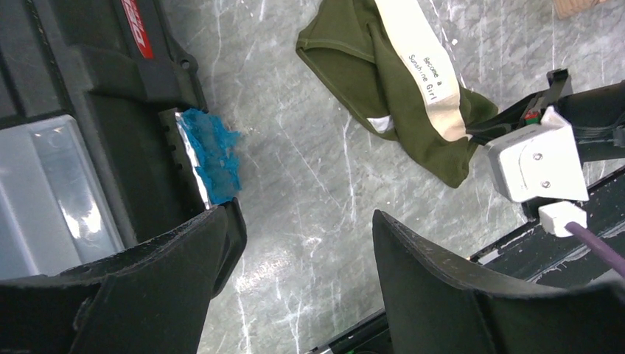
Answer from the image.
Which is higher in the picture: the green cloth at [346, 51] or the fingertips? the green cloth at [346, 51]
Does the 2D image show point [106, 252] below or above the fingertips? below
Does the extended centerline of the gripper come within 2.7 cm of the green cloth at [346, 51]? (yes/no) no
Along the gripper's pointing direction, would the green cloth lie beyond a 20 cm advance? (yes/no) yes
